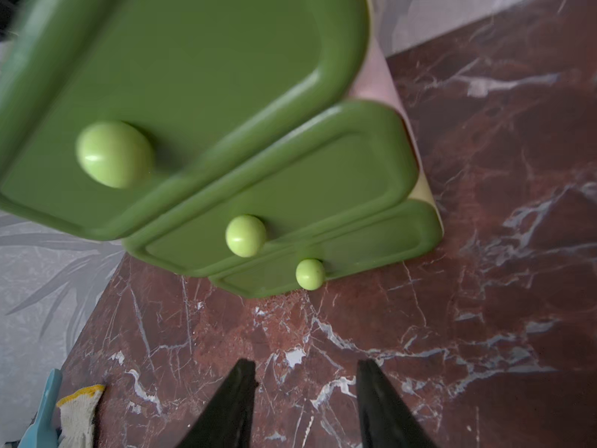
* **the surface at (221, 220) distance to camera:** 156 millimeters
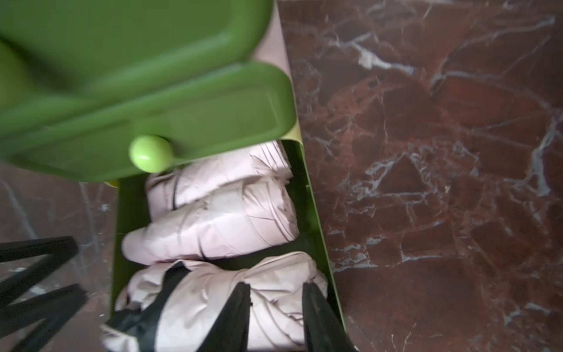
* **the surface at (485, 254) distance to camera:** 170 millimeters
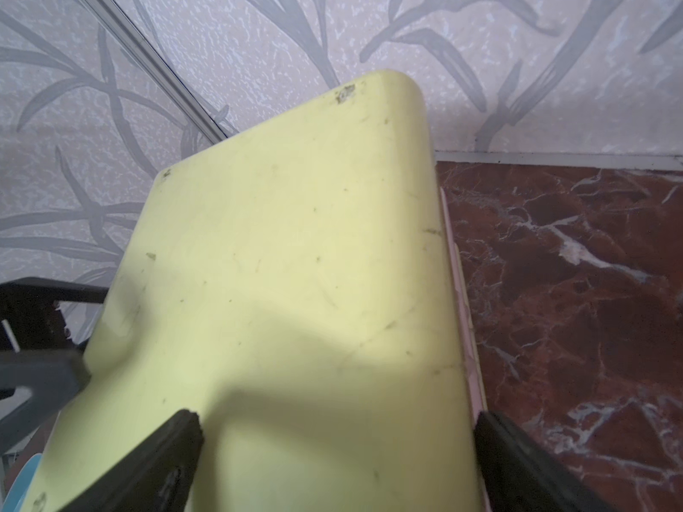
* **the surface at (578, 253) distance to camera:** 283 millimeters
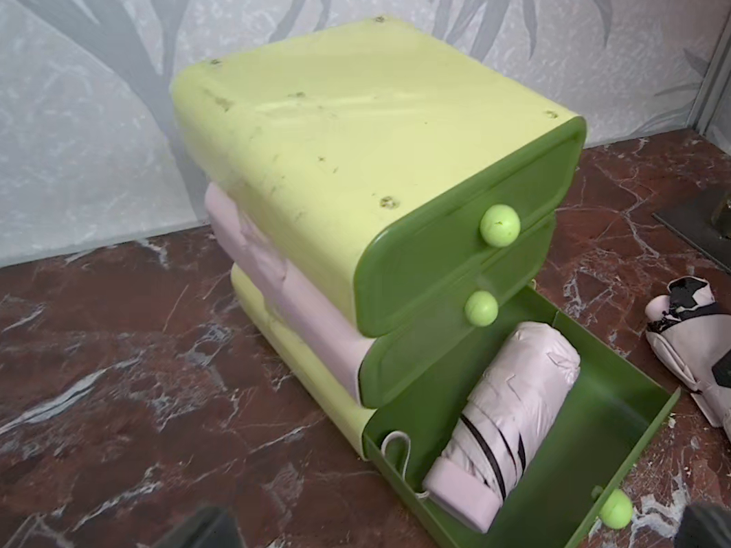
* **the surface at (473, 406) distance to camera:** 343 millimeters
